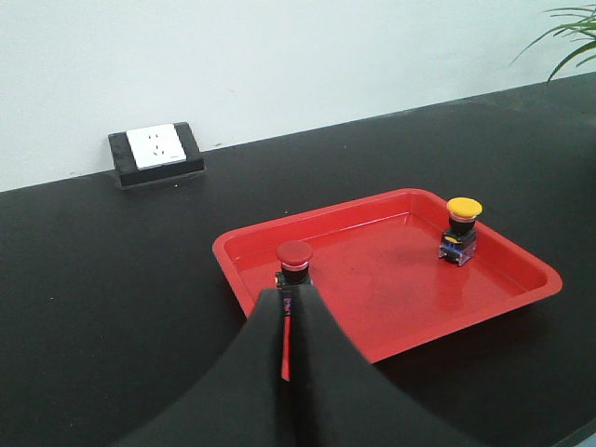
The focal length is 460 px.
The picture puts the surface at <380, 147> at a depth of ninety-two centimetres.
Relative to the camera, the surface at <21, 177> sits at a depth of eighty-one centimetres.
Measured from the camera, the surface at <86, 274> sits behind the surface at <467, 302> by eight centimetres.
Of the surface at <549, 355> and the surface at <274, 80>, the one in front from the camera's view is the surface at <549, 355>.
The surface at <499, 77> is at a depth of one hundred twenty-two centimetres.
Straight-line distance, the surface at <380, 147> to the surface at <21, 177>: sixty-six centimetres.
